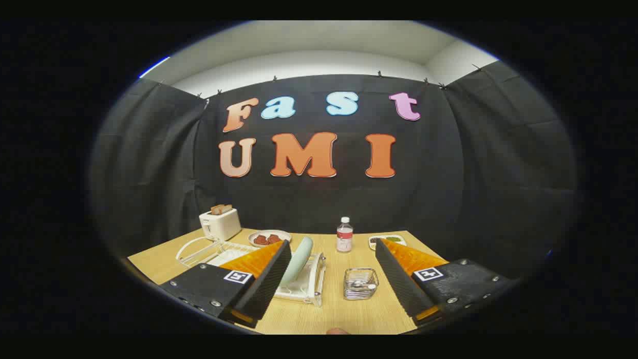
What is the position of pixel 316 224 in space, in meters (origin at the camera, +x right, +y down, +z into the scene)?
(-0.016, 0.268, 0.842)

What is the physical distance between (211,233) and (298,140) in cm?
67.1

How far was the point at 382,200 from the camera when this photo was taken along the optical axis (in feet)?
2.625

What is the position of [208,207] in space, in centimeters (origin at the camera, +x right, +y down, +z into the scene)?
(-72.3, 20.0, 91.6)

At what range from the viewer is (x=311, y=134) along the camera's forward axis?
0.845 metres

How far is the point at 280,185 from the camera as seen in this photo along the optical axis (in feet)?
2.834

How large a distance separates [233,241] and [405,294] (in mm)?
772

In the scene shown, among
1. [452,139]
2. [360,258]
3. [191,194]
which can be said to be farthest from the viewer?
[191,194]

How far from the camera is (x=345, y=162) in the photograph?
0.822 metres

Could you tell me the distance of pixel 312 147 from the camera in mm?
842

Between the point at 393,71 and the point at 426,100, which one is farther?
the point at 393,71

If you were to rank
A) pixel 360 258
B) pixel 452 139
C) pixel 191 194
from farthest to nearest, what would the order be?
pixel 191 194, pixel 452 139, pixel 360 258

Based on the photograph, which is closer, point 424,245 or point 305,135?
point 424,245

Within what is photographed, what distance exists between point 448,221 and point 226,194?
131.3 cm

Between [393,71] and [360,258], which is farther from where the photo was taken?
[393,71]

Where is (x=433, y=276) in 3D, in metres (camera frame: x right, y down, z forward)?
(0.059, 0.057, 0.057)

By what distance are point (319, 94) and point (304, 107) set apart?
128 mm

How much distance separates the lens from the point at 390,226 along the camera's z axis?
0.794m

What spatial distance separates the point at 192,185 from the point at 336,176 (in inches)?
36.21

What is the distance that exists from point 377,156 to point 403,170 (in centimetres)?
16.2

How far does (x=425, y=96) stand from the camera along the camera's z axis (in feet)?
2.500

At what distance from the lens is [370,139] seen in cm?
80.8

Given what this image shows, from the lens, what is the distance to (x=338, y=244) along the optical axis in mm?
587
